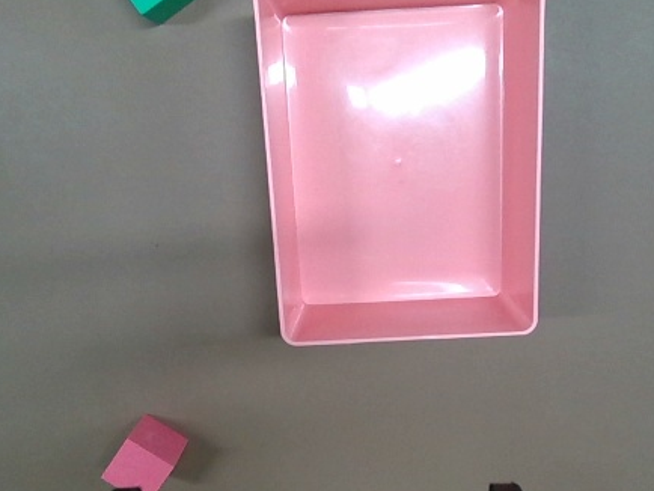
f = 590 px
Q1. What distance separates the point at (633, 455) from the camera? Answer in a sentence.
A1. The camera depth at the point at (633, 455) is 661 millimeters.

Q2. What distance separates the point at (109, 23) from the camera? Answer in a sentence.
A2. The camera depth at the point at (109, 23) is 601 millimeters.

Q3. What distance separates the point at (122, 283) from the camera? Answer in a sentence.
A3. The camera depth at the point at (122, 283) is 652 millimeters.

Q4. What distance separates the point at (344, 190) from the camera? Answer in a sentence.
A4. The camera depth at the point at (344, 190) is 620 millimeters.

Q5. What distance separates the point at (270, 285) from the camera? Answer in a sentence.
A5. The camera depth at the point at (270, 285) is 644 millimeters.

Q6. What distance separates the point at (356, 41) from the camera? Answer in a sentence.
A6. The camera depth at the point at (356, 41) is 589 millimeters.

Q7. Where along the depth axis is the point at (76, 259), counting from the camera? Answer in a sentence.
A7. Looking through the camera, the point at (76, 259) is about 650 millimeters away.

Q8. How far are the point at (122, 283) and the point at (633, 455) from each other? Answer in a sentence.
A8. The distance separating the point at (122, 283) and the point at (633, 455) is roughly 626 millimeters.

